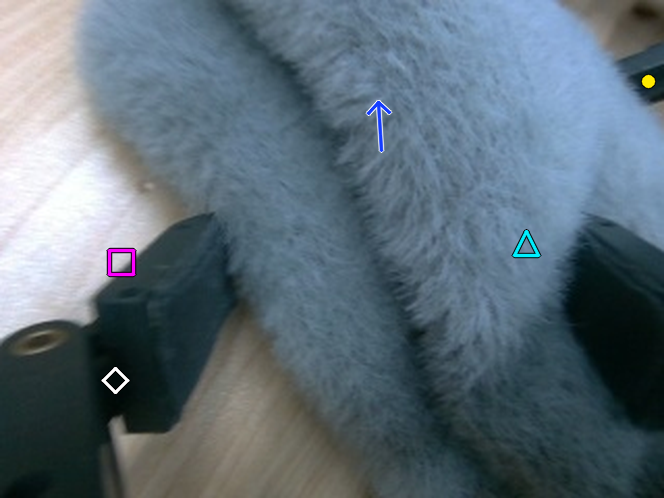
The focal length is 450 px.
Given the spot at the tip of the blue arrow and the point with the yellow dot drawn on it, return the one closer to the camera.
spot at the tip of the blue arrow

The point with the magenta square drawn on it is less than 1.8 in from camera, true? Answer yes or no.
no

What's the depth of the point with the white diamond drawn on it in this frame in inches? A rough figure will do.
3

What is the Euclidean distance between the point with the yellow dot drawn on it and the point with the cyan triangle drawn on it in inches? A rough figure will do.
4

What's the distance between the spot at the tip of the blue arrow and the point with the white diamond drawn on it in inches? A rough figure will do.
3

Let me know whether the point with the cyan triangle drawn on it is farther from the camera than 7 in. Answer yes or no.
no

